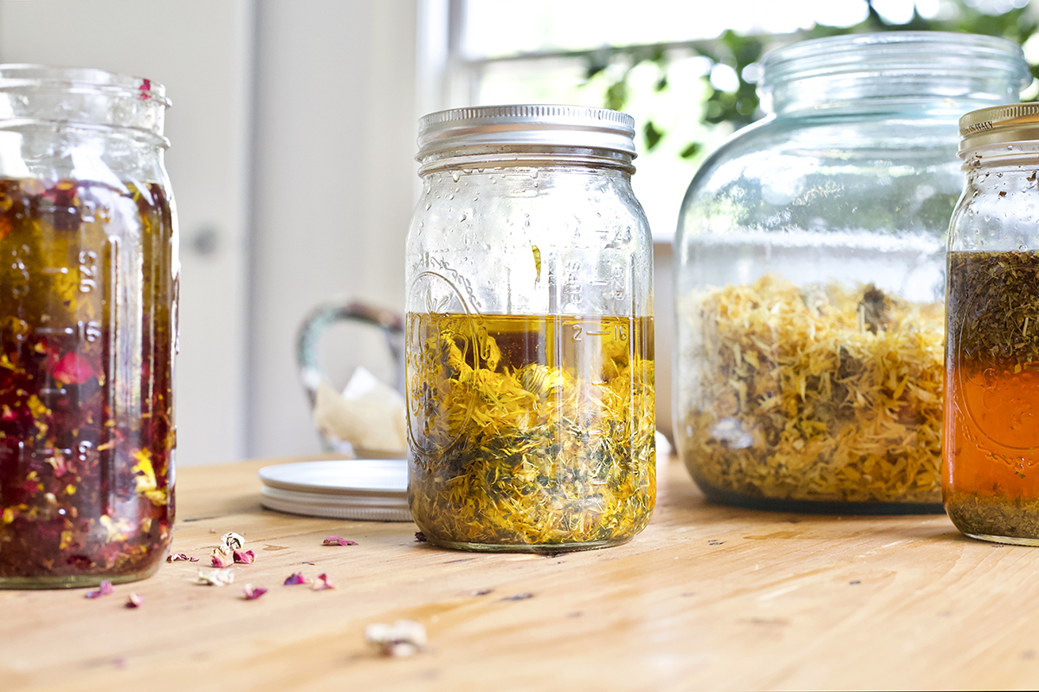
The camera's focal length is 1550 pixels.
<question>Between the jar with amber liquid at pixel (530, 331) and the glass mason jar at pixel (829, 274), which is at greater depth?</question>
<answer>It's the glass mason jar.</answer>
<question>What's the z-distance of the silver metal jar lid at pixel (528, 128) from the camera (centimetres)?</question>
<answer>The depth is 60.7 cm.</answer>
<question>What's the z-distance of the glass jar rim at pixel (894, 56) from the camera (centimetres)?</question>
<answer>74.5 cm from the camera.</answer>
<question>Report the depth value at the surface at (460, 225). (Unit: centimetres)</question>
<answer>I'd estimate 62.4 cm.</answer>
<question>From where the camera stands, is the surface at (697, 358) or the surface at (154, 204) closer?</question>
<answer>Closer: the surface at (154, 204)</answer>
<question>What's the distance from my viewpoint to the surface at (583, 474) (centimetres)?</question>
<answer>Roughly 59.9 cm from the viewpoint.</answer>
<question>Please estimate how far the glass jar rim at pixel (894, 56) lies from the glass mason jar at pixel (829, 274). (Unit: centimetres)</question>
<answer>~11.0 cm</answer>
